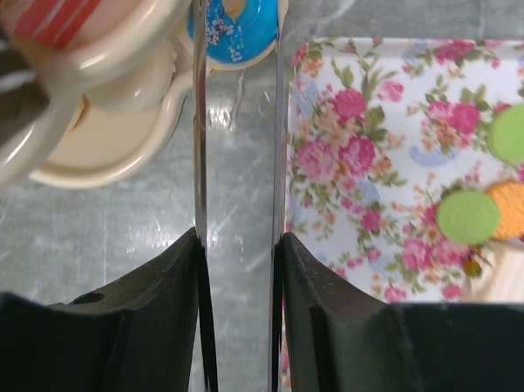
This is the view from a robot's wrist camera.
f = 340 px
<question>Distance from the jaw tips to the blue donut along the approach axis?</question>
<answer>0.101 m</answer>
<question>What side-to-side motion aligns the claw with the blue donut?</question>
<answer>left: 0.007 m</answer>
